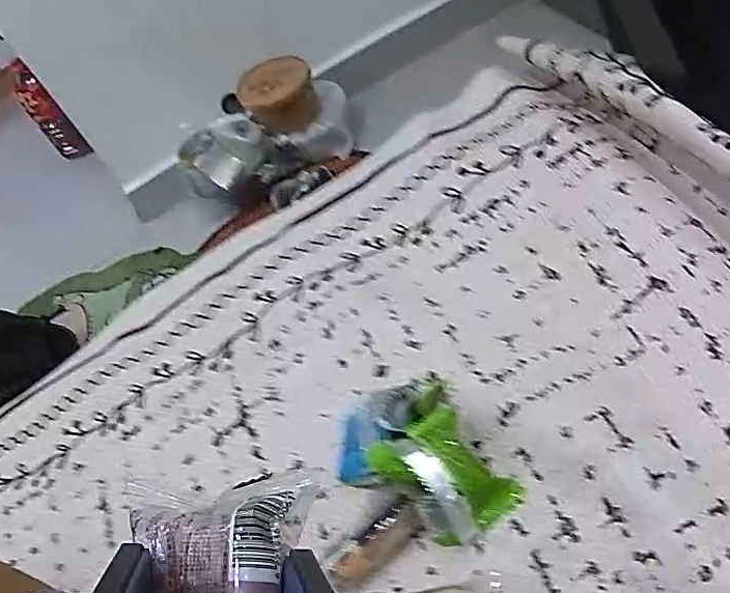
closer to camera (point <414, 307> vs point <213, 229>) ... Point <414, 307>
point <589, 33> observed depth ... 1.32 metres
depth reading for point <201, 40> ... 1.31 metres
